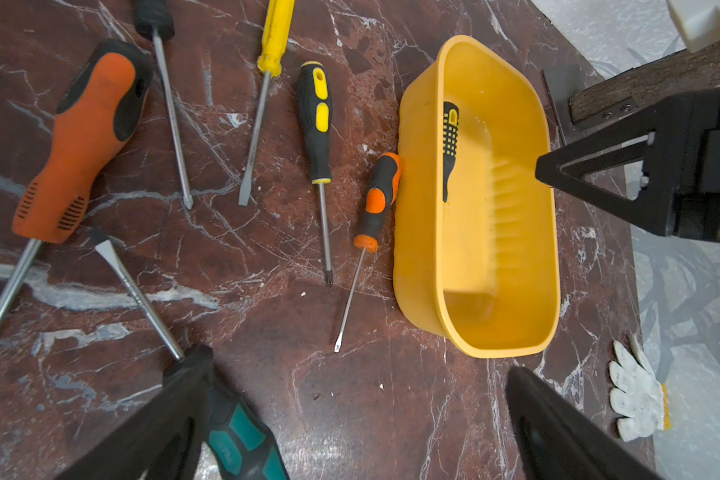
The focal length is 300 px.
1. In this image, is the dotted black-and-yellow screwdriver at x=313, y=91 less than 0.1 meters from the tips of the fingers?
nope
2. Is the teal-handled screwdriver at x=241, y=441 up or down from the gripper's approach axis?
Move down.
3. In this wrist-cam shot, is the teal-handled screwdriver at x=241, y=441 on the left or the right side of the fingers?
It's left for the teal-handled screwdriver at x=241, y=441.
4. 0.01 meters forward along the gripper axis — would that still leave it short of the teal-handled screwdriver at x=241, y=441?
yep
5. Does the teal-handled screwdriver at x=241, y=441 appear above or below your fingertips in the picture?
The teal-handled screwdriver at x=241, y=441 appears below the fingertips in the picture.
